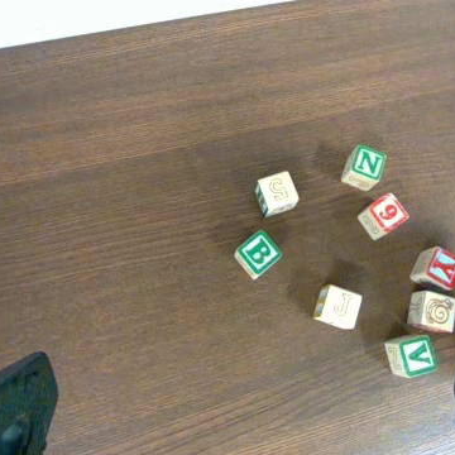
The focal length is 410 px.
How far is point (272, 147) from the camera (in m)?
0.42
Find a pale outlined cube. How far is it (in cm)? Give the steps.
Pixel: (411, 351)
Endpoints: (390, 361), (433, 350)
Span in the image = sqrt((433 - 390)**2 + (361 - 350)**2) = 44 px
Actual span ~ 3.8 cm
Depth = focal length * actual span / span in the image = 410 * 3.8 / 44 = 35.4 cm
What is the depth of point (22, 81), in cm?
41.2
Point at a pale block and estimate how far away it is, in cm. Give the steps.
Pixel: (338, 302)
Endpoints: (318, 300), (358, 314)
Span in the image = sqrt((358 - 318)**2 + (314 - 300)**2) = 42 px
Actual span ~ 3.6 cm
Depth = focal length * actual span / span in the image = 410 * 3.6 / 42 = 35.1 cm
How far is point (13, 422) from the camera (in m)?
0.08
